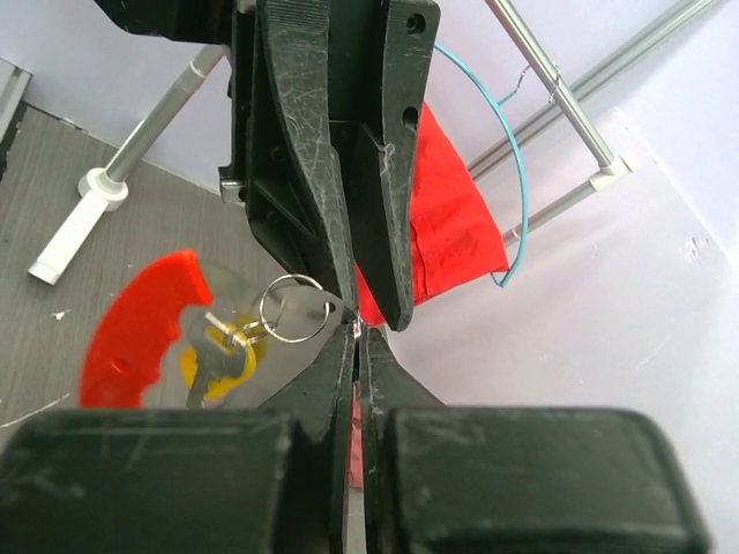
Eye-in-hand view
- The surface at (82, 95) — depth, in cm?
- roughly 70.0 cm
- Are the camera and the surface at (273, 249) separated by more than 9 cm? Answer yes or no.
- yes
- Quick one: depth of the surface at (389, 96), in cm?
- roughly 16.4 cm
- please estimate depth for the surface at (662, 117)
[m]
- roughly 0.730 m
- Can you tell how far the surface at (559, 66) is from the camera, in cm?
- roughly 79.6 cm
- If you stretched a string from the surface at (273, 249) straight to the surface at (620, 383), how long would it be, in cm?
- roughly 63.9 cm
